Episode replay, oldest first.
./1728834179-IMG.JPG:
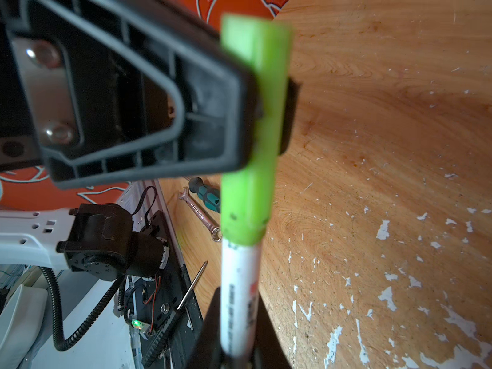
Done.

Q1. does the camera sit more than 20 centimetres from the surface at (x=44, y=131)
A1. No

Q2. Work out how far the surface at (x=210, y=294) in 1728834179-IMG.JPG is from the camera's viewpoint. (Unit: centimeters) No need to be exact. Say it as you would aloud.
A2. Twenty-nine centimetres

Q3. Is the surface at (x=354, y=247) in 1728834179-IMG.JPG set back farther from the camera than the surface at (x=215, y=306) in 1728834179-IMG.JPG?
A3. Yes

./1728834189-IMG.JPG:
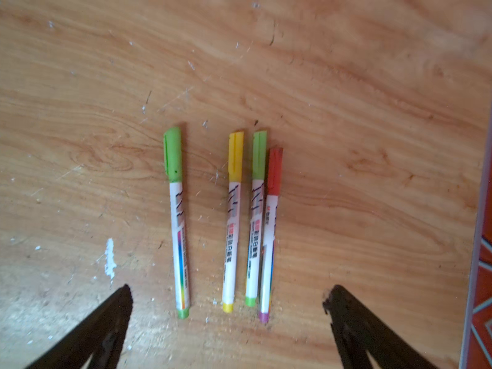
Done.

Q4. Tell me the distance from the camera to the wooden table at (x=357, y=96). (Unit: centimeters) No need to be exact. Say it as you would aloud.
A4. Twenty-two centimetres

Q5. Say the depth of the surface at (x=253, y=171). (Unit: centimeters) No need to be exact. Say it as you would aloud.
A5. Eighteen centimetres

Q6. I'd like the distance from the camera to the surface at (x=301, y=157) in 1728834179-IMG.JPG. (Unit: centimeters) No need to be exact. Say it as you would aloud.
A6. Thirty centimetres

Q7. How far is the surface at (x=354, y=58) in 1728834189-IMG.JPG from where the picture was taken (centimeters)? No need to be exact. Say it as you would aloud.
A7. Twenty-two centimetres

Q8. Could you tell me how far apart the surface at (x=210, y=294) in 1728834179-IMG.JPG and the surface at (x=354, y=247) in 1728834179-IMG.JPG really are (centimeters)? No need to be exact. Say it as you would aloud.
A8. Nineteen centimetres

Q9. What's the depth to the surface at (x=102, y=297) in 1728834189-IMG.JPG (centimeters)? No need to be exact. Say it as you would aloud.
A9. Fifteen centimetres

